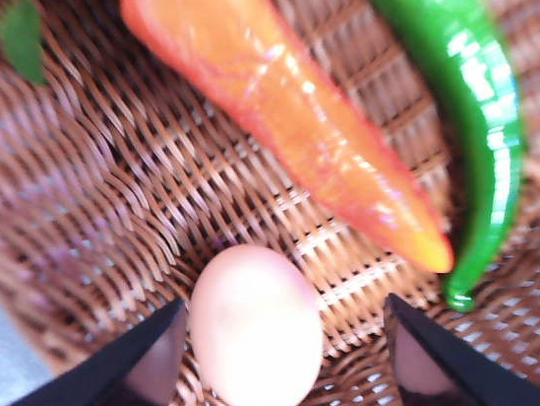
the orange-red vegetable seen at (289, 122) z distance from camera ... 0.138 m.
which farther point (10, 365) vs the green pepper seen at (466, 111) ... Point (10, 365).
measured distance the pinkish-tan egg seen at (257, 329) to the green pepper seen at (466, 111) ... 0.097 m.
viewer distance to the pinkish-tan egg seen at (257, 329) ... 0.141 m.
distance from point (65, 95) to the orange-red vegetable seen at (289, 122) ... 0.081 m.
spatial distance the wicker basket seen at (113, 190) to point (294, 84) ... 0.076 m.
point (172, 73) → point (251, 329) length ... 0.094 m.
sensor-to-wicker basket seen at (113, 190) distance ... 0.163 m.
